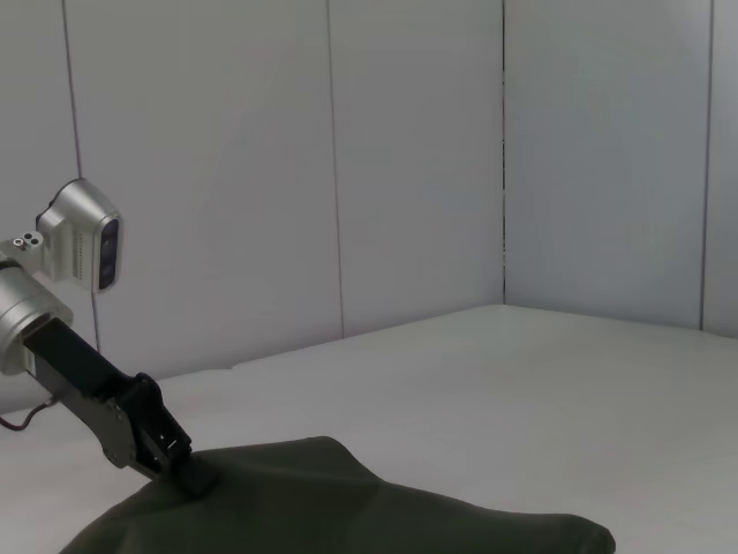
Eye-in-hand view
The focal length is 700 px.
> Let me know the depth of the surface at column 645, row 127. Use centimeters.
106.5 centimetres
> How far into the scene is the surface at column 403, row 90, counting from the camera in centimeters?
113.9 centimetres
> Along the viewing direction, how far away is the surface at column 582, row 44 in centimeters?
112.5 centimetres
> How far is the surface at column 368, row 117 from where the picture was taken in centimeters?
110.3 centimetres
